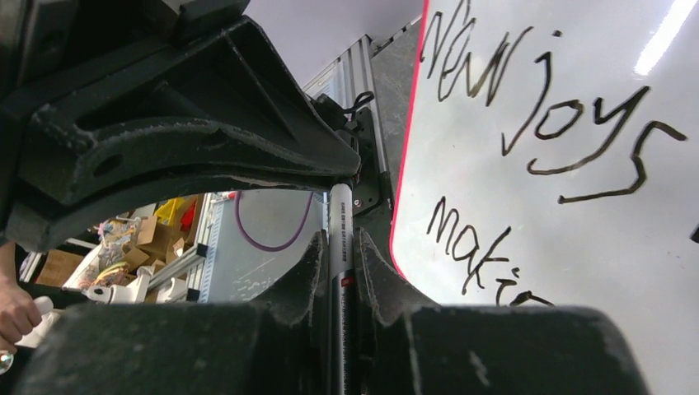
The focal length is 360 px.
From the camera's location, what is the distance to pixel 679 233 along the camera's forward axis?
14.2 centimetres

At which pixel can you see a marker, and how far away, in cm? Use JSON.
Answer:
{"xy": [340, 218], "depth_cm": 14.8}

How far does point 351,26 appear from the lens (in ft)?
2.35

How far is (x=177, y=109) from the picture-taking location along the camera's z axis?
0.10m

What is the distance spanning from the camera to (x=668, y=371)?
6.12 inches

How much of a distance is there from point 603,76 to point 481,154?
8.9cm

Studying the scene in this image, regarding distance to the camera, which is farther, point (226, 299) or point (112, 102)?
point (226, 299)

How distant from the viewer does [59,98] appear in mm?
73

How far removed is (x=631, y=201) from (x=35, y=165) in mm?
210

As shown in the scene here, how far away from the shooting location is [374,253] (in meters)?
0.12

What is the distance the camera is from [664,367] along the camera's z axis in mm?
156

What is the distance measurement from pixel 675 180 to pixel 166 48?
0.19 m

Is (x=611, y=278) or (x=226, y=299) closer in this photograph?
(x=611, y=278)

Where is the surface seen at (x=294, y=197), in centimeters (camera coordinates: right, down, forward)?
(-9.8, -0.2, 65.7)

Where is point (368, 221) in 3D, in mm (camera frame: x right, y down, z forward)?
(29, 33, 497)

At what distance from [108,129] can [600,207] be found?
0.20m

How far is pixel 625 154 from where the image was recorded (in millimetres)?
156

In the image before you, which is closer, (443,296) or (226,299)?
(443,296)
